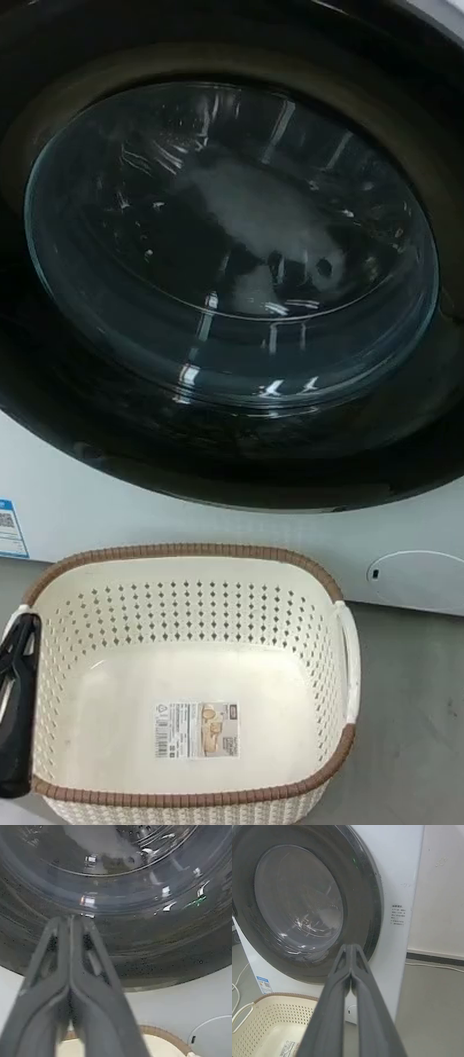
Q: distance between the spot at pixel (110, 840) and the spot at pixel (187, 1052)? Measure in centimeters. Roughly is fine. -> 30
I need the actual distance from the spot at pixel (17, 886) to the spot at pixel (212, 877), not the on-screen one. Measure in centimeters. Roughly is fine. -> 23
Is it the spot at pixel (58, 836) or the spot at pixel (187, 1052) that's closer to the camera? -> spot at pixel (58, 836)
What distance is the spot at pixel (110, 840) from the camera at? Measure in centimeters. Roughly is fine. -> 46
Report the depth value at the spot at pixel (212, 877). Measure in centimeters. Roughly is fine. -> 44
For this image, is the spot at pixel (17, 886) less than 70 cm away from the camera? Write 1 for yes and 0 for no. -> 1
